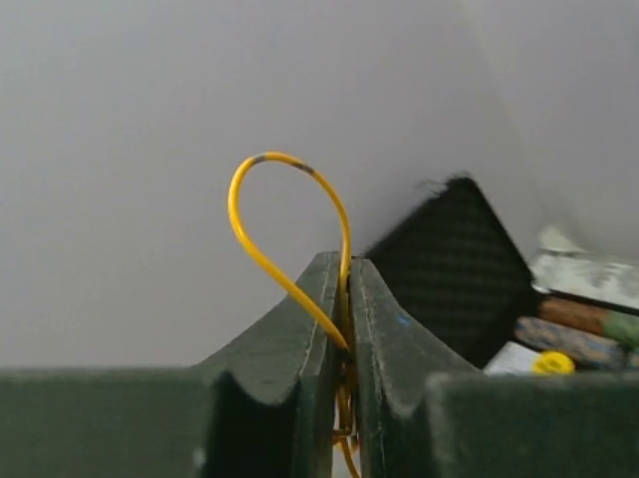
Say the depth of the spot at pixel (300, 99).
(A) 496 millimetres
(B) 349 millimetres
(C) 245 millimetres
(D) 705 millimetres
=> D
In this image, which is closer: the spot at pixel (498, 405) or the spot at pixel (225, 325)?
(A) the spot at pixel (498, 405)
(B) the spot at pixel (225, 325)
=> A
Guess how far the spot at pixel (486, 306) is from the lens.
(A) 814 millimetres
(B) 409 millimetres
(C) 103 millimetres
(D) 205 millimetres
=> A
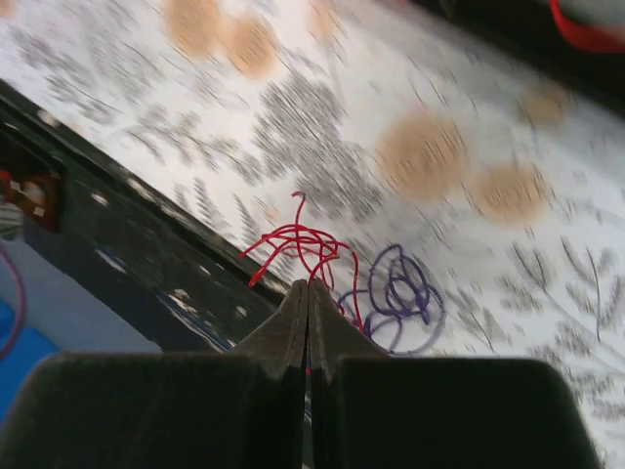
Say the depth of the spot at pixel (541, 175).
(A) 85 millimetres
(B) 45 millimetres
(C) 161 millimetres
(D) 24 millimetres
=> C
In this image, which is closer: the spot at pixel (552, 187) or the spot at pixel (380, 429)?
(A) the spot at pixel (380, 429)
(B) the spot at pixel (552, 187)
=> A
Guess how far the spot at pixel (459, 237) is from the lens.
(A) 692 millimetres
(B) 186 millimetres
(C) 359 millimetres
=> B
